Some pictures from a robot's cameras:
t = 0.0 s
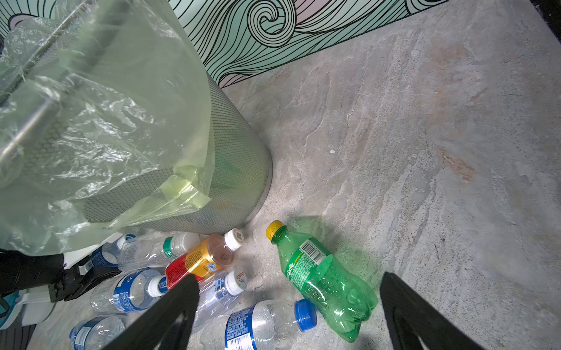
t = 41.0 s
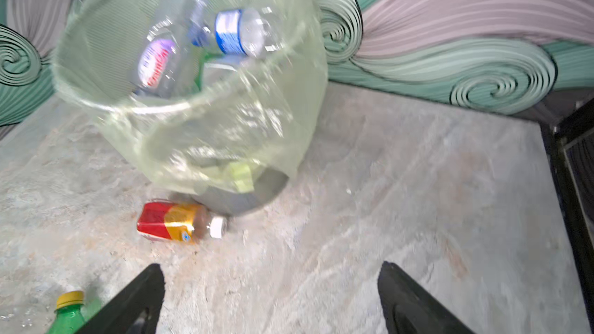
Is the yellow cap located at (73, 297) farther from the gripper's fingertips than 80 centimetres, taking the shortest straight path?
Nope
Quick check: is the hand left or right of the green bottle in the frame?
right
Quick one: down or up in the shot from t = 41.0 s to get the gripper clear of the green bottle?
up
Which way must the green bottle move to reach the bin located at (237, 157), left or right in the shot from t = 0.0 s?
left
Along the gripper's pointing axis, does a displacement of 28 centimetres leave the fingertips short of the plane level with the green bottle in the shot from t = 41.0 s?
Nope
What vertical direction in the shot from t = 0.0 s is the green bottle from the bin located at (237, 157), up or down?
down
